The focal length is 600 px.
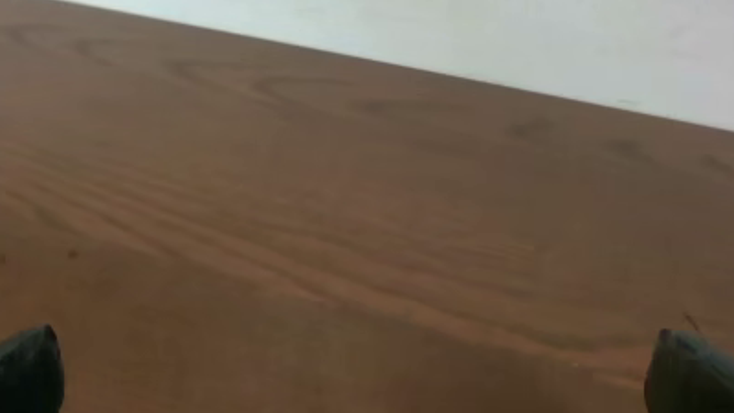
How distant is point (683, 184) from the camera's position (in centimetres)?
47.8

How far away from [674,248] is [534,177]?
109mm

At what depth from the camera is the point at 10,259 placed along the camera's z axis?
13.46 inches

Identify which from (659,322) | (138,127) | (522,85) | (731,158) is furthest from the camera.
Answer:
(522,85)

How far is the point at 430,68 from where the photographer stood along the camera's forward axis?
606mm

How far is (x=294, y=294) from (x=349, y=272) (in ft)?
0.122

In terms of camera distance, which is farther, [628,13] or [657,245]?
[628,13]

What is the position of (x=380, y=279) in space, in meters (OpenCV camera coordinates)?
(0.008, 0.043, 0.359)

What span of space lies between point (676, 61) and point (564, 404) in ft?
1.242

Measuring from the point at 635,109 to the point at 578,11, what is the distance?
0.367 feet

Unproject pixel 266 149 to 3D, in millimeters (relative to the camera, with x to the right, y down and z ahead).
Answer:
(-78, -45, 462)

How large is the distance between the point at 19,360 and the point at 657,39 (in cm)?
57.3

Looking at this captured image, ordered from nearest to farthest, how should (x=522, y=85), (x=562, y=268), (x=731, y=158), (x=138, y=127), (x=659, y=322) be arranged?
(x=659, y=322)
(x=562, y=268)
(x=138, y=127)
(x=731, y=158)
(x=522, y=85)

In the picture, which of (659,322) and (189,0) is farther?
(189,0)

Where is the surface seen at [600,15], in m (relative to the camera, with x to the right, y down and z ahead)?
(0.213, -0.174, 0.534)

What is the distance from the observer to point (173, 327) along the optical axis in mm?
315

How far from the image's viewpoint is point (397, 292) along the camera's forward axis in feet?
1.154

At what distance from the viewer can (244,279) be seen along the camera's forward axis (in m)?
0.348

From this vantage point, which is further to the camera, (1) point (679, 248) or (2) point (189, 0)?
(2) point (189, 0)

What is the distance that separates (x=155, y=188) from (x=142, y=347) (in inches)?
5.48

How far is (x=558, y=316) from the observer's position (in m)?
0.348

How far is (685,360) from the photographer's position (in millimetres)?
89

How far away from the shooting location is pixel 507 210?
1.404ft
